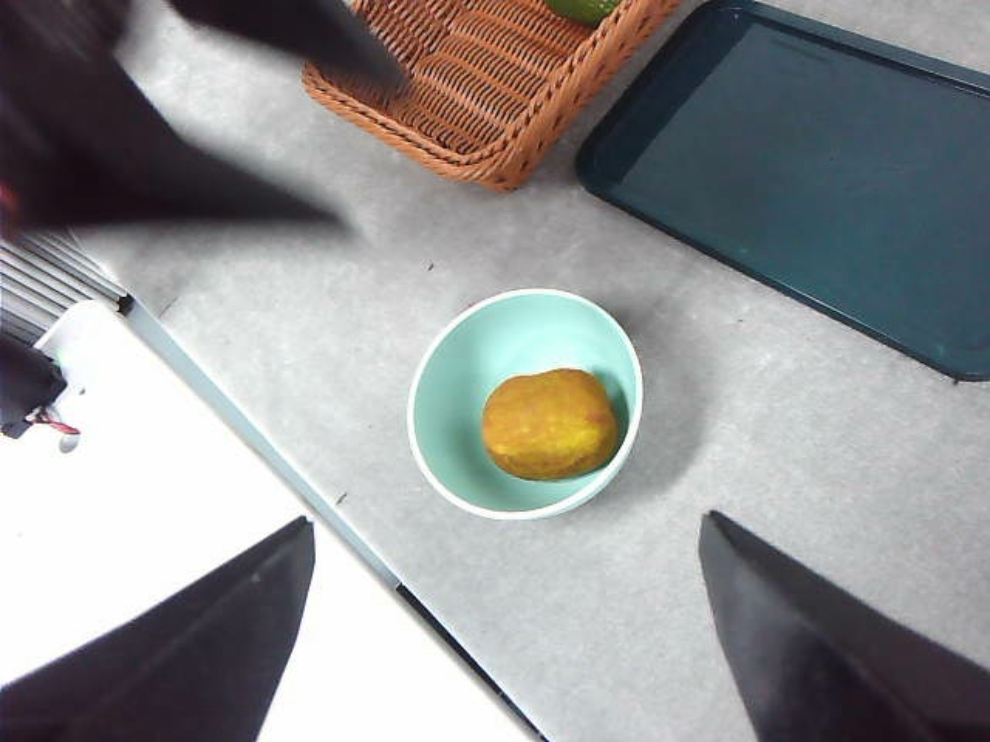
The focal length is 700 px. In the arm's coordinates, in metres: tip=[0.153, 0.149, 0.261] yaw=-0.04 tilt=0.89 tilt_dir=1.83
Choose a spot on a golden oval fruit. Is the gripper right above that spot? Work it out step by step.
Golden oval fruit: pixel (548, 425)
Spot straight below the gripper: (683, 654)
Gap right in the picture ≈ -0.048 m
Gap up in the picture ≈ 0.100 m
Picture right, in the arm's axes = (cos(yaw), sin(yaw)) = (cos(-0.04), sin(-0.04)) = (0.999, -0.040)
Picture up, in the arm's axes = (-sin(yaw), cos(yaw)) = (0.040, 0.999)
Move = gap right * picture right + gap up * picture up = -0.048 * (0.999, -0.040) + 0.100 * (0.040, 0.999) = (-0.044, 0.102) m
New position = tip + move = (0.153, 0.149) + (-0.044, 0.102) = (0.109, 0.251) m
Length of the move = sqrt((-0.044)^2 + 0.102^2) = 0.111 m
Lined up (within 0.02 m)? 0.111 >= 0.02, so no
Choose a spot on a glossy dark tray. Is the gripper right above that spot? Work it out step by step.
Glossy dark tray: pixel (819, 170)
Spot straight below the gripper: (683, 654)
Gap right in the picture ≈ 0.102 m
Gap up in the picture ≈ 0.248 m
Picture right, in the arm's axes = (cos(yaw), sin(yaw)) = (cos(-0.04), sin(-0.04)) = (0.999, -0.040)
Picture up, in the arm's axes = (-sin(yaw), cos(yaw)) = (0.040, 0.999)
Move = gap right * picture right + gap up * picture up = 0.102 * (0.999, -0.040) + 0.248 * (0.040, 0.999) = (0.112, 0.244) m
New position = tip + move = (0.153, 0.149) + (0.112, 0.244) = (0.265, 0.393) m
Length of the move = sqrt(0.112^2 + 0.244^2) = 0.268 m
Lined up (within 0.02 m)? 0.268 >= 0.02, so no
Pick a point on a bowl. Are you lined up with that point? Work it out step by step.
Bowl: pixel (450, 387)
Spot straight below the gripper: (683, 654)
Gap right in the picture ≈ -0.103 m
Gap up in the picture ≈ 0.132 m
Picture right, in the arm's axes = (cos(yaw), sin(yaw)) = (cos(-0.04), sin(-0.04)) = (0.999, -0.040)
Picture up, in the arm's axes = (-sin(yaw), cos(yaw)) = (0.040, 0.999)
Move = gap right * picture right + gap up * picture up = -0.103 * (0.999, -0.040) + 0.132 * (0.040, 0.999) = (-0.098, 0.136) m
New position = tip + move = (0.153, 0.149) + (-0.098, 0.136) = (0.055, 0.285) m
Length of the move = sqrt((-0.098)^2 + 0.136^2) = 0.168 m
Lined up (within 0.02 m)? 0.168 >= 0.02, so no
